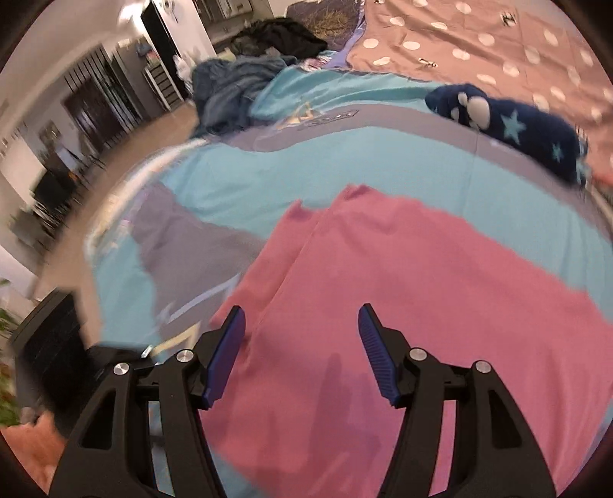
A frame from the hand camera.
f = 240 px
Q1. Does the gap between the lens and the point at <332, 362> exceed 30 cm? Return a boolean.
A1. false

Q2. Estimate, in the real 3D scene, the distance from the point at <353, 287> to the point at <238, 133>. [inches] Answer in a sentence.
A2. Measured point to point, the point at <353, 287> and the point at <238, 133> are 29.5 in apart.

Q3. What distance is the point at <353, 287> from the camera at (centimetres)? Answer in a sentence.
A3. The distance between the lens and the point at <353, 287> is 19.9 cm.

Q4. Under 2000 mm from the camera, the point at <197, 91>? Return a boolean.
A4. true

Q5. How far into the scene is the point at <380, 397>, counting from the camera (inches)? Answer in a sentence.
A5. The distance between the lens and the point at <380, 397> is 5.6 in.

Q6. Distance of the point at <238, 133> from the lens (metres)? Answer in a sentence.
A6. Relative to the camera, the point at <238, 133> sits at a depth of 0.740 m.

